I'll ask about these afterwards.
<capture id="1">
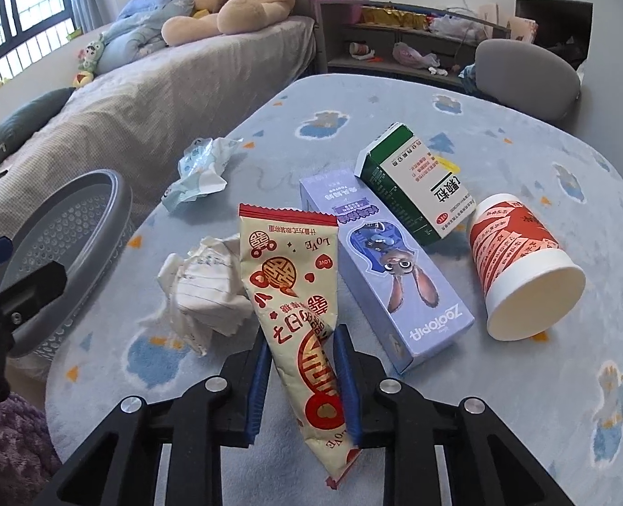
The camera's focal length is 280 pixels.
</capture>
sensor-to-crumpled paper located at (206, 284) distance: 13.0 centimeters
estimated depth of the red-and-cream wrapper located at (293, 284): 11.8 centimeters
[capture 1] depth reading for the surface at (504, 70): 52.5 centimeters
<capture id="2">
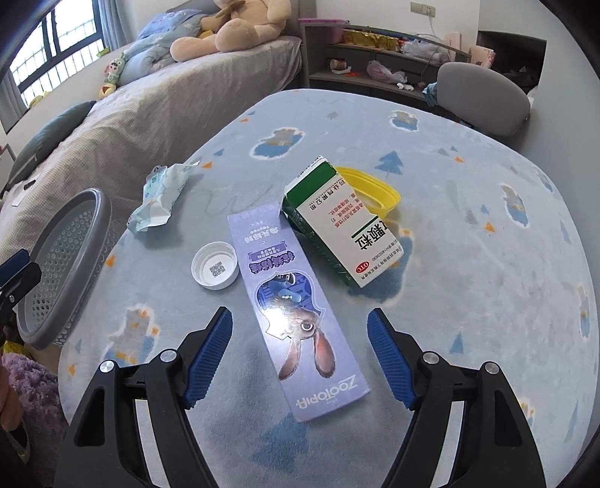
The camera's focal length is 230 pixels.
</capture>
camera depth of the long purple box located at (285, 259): 14.7 centimeters
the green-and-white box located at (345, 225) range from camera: 13.9 centimeters
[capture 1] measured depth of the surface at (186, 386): 14.7 centimeters
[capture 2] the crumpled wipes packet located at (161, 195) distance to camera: 18.6 centimeters
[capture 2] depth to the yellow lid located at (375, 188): 21.4 centimeters
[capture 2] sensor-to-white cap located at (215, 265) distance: 18.4 centimeters
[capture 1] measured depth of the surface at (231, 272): 13.9 centimeters
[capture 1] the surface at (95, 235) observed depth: 19.4 centimeters
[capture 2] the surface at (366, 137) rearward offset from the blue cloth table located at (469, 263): 11.3 centimeters
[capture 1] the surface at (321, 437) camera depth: 9.3 centimeters
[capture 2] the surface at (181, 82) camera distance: 53.2 centimeters
